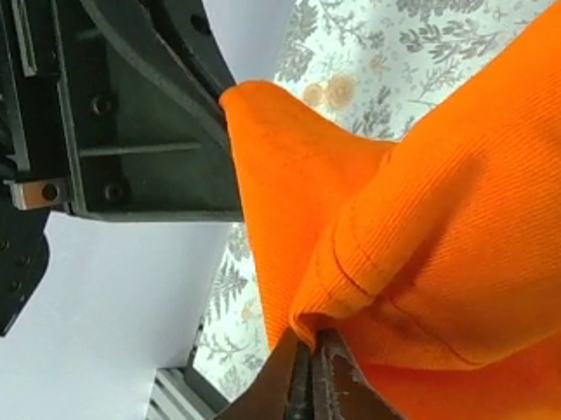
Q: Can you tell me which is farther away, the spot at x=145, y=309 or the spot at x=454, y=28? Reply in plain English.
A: The spot at x=145, y=309 sits farther back.
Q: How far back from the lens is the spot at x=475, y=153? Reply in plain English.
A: Looks like 14.1cm.
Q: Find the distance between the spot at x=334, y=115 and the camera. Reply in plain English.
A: Estimated at 68.2cm.
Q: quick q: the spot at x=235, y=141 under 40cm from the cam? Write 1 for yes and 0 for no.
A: 1
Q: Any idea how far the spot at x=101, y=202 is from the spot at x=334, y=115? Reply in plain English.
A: Looks like 46.5cm.
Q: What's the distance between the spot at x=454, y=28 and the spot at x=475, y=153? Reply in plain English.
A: They're about 47.1cm apart.
